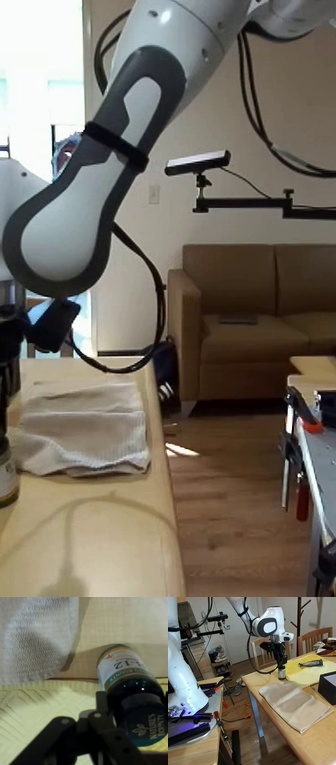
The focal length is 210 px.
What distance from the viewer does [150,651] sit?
0.238m

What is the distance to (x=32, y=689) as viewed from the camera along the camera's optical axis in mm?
259

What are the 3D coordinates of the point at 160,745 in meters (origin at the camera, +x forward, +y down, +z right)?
(0.276, 0.086, 0.101)

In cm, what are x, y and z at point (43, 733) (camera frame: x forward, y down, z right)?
(10.8, 2.6, -2.0)

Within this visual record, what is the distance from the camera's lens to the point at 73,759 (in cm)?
12.0

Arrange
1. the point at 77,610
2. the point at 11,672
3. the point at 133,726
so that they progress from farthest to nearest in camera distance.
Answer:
the point at 11,672 → the point at 77,610 → the point at 133,726

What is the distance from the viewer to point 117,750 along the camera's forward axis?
0.287 feet

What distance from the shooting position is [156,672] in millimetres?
247

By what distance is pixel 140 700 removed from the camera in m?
0.144

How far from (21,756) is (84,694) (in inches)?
6.61

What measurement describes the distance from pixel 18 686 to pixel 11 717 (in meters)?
0.044

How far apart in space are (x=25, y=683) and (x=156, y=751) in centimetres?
17.6

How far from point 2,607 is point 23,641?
3.9 centimetres

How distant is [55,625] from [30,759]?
16.0 centimetres

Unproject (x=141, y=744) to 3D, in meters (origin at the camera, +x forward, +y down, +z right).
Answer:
(0.154, 0.047, 0.042)

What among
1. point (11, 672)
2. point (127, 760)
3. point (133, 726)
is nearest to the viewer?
point (127, 760)

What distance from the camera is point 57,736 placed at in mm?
105

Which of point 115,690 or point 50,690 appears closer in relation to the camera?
point 115,690

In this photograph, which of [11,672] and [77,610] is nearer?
[77,610]

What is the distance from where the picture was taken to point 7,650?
0.768ft

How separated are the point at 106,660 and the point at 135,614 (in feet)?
0.196

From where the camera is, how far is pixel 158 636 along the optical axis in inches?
9.09
